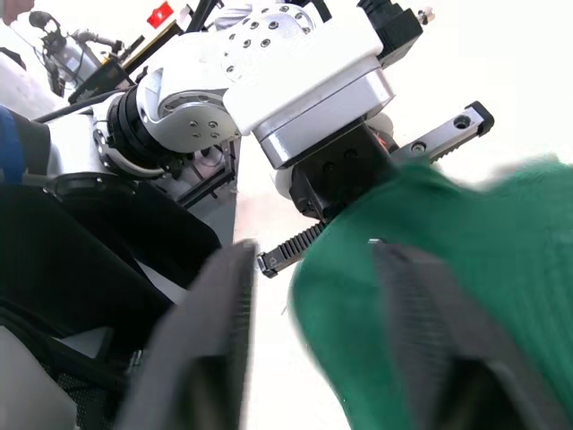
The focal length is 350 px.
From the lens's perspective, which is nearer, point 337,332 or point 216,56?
point 337,332

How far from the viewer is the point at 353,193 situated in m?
0.141

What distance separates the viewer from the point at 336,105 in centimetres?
10.3

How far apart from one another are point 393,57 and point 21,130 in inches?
10.13

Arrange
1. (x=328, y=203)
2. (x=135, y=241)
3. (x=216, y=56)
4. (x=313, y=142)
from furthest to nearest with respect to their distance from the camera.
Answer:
(x=135, y=241) → (x=216, y=56) → (x=328, y=203) → (x=313, y=142)

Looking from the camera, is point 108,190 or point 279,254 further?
point 108,190

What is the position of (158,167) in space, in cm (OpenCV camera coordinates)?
(-9.7, -3.5, 27.0)

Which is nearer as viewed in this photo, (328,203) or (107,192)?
(328,203)

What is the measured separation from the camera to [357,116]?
105 millimetres

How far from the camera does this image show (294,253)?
0.567ft

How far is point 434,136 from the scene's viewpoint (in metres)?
0.145

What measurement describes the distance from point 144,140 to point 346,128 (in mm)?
175

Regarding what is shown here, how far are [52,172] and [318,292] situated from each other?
24.1cm

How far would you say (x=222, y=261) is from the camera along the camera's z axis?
8.2 centimetres

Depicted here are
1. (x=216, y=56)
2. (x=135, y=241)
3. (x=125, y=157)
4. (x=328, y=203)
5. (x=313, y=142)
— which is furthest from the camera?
(x=135, y=241)

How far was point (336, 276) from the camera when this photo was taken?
0.400ft

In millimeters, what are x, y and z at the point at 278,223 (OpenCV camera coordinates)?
(-5, 9, 269)

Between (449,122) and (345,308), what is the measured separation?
0.290 feet

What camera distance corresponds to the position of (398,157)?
14.8 cm

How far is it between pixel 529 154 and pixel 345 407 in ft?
0.519

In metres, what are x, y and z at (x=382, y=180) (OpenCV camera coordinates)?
(0.038, -0.012, 0.139)

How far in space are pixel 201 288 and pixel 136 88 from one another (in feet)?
0.708

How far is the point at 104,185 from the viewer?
10.74 inches
